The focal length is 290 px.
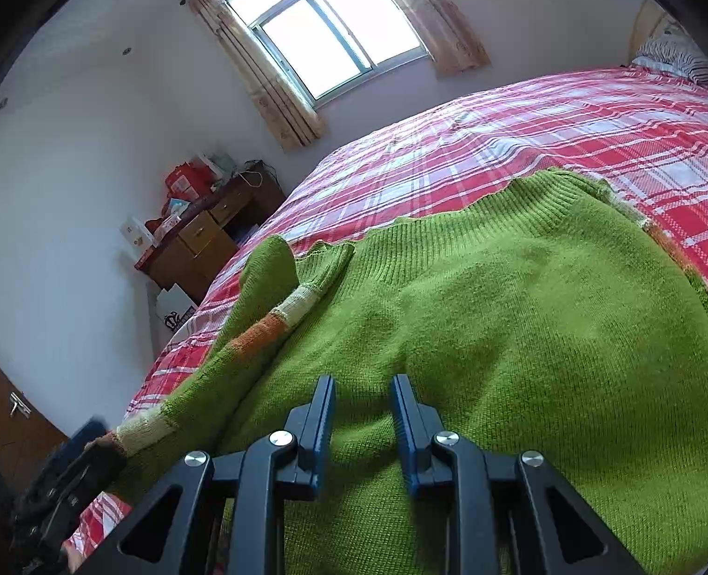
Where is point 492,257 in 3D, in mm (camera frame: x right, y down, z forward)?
(74, -17, 141)

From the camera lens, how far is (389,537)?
0.223 feet

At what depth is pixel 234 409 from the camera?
0.462ft

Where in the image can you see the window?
(329, 40)

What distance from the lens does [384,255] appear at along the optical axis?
220mm

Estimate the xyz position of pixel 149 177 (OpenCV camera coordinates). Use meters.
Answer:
(-1.620, -0.913, 1.731)

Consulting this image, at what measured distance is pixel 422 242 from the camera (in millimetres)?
208

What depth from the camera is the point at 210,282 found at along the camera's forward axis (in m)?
1.513

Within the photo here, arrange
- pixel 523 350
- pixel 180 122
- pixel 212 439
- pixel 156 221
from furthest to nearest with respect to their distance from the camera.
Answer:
pixel 180 122 → pixel 156 221 → pixel 212 439 → pixel 523 350

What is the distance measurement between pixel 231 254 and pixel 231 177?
711 millimetres

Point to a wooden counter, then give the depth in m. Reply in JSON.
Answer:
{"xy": [204, 241], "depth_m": 1.508}

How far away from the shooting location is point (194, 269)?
148.2 centimetres

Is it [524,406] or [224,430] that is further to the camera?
[224,430]

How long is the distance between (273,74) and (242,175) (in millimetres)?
815

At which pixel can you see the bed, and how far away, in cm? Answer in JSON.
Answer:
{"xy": [566, 129], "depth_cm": 26.5}

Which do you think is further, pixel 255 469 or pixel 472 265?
pixel 472 265

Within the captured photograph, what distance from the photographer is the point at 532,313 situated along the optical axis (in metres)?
0.101

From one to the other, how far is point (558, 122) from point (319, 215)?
16.51 inches

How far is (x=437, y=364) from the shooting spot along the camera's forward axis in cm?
11.0

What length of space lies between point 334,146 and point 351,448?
2.202m
